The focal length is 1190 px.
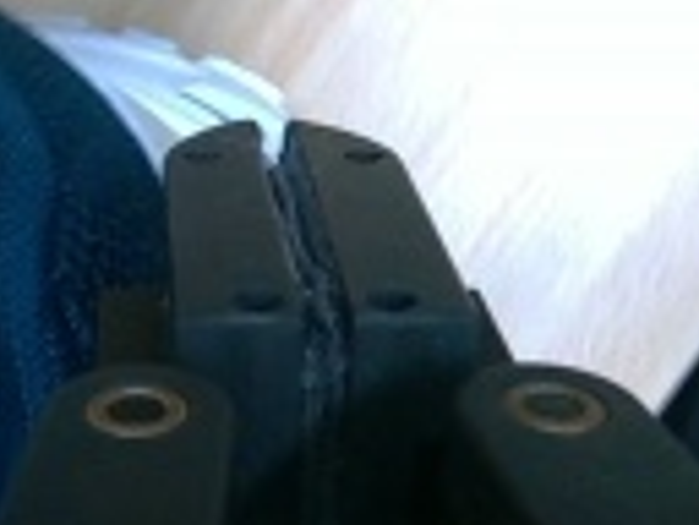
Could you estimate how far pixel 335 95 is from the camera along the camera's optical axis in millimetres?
195

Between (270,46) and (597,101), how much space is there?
5.5cm

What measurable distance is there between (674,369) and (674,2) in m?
0.061

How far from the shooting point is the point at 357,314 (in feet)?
0.291

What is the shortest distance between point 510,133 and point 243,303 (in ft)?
0.387

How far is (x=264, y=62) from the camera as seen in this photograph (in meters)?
0.192

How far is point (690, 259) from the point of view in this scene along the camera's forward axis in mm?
206

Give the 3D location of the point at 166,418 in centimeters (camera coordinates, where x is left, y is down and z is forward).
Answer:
(1.3, 1.1, 8.0)

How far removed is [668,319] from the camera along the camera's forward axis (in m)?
0.207

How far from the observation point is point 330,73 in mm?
194

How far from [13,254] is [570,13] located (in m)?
0.113

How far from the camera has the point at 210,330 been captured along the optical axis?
0.284ft

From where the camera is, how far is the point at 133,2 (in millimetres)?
188

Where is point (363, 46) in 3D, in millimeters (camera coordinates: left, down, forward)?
(-2, -35, 195)

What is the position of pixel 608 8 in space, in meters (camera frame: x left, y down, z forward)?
(-0.042, -0.042, 0.201)

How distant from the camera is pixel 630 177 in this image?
0.668 ft
